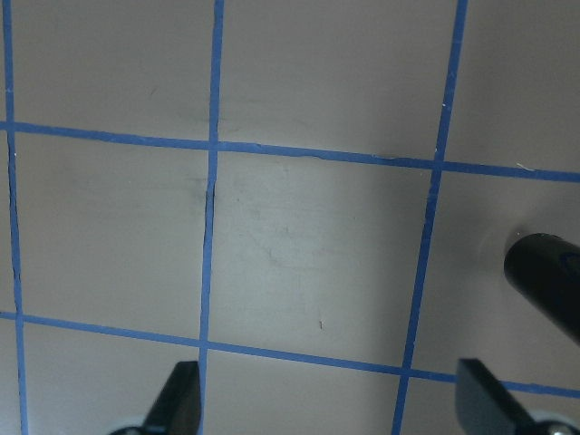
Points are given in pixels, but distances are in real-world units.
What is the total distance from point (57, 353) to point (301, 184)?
1.249 ft

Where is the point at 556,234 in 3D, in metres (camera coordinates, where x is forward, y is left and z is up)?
(0.436, -0.274, -0.018)

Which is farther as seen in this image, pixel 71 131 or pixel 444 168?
pixel 71 131

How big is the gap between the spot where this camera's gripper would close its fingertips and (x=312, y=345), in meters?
0.343

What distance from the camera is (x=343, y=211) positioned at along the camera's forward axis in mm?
457

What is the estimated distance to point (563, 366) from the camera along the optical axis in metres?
0.461

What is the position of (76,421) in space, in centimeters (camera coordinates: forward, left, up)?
(54.8, 28.6, -27.0)

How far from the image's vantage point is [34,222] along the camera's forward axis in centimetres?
50.0

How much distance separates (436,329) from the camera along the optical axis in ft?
1.541

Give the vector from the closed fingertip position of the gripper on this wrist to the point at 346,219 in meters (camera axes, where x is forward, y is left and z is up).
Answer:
(0.297, -0.046, 0.055)

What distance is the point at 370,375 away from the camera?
0.489m

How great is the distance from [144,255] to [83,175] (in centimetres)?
11.4

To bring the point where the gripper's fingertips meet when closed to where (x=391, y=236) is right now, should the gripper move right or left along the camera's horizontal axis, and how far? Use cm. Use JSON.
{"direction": "right", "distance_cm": 9.4}

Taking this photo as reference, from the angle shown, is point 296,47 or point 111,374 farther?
point 111,374

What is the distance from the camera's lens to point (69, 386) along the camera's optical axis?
1.768ft

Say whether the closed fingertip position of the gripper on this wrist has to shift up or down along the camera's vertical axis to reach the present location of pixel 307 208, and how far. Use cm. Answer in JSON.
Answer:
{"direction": "up", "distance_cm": 6.7}

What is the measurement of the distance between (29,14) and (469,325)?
1.940 ft

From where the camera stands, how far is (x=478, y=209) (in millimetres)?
440

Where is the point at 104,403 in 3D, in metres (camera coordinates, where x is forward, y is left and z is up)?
(0.538, 0.244, -0.241)

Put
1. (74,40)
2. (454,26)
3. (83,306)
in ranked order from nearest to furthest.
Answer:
(454,26) < (74,40) < (83,306)

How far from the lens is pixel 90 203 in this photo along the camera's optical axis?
487mm

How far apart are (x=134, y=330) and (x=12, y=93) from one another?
0.308 metres

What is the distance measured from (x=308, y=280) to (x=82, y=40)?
36.1 cm

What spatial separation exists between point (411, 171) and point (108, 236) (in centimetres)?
35.3

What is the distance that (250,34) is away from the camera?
0.432 metres

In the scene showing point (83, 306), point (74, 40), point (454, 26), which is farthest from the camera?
point (83, 306)
